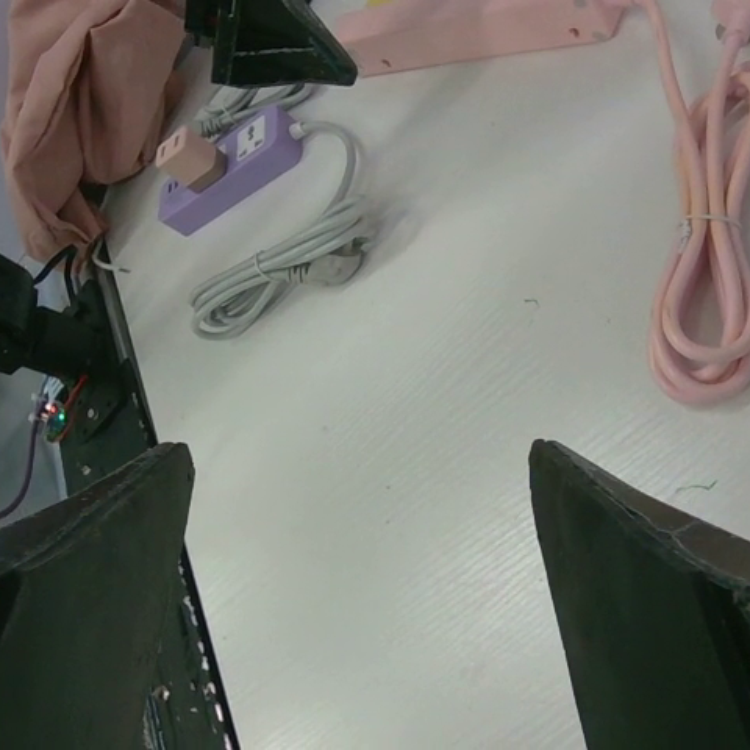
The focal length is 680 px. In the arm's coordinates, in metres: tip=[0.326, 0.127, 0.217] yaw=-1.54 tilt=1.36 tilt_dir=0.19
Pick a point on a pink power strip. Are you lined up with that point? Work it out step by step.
Pink power strip: pixel (407, 35)
Where the gripper would land if lowered straight down: (639, 568)
Offset right in the picture: about -0.089 m
Offset up in the picture: about 0.370 m
Picture right, in the arm's axes = (cos(yaw), sin(yaw)) = (cos(-1.54), sin(-1.54)) = (0.031, -1.000)
Picture up, in the arm's axes = (-sin(yaw), cos(yaw)) = (1.000, 0.031)
Move = offset right * picture right + offset up * picture up = -0.089 * (0.031, -1.000) + 0.370 * (1.000, 0.031) = (0.367, 0.100) m
New position = tip + move = (0.326, 0.127) + (0.367, 0.100) = (0.693, 0.227) m
Length of the move = sqrt(0.367^2 + 0.100^2) = 0.380 m
Lined up (within 0.02 m)? 0.380 >= 0.02, so no
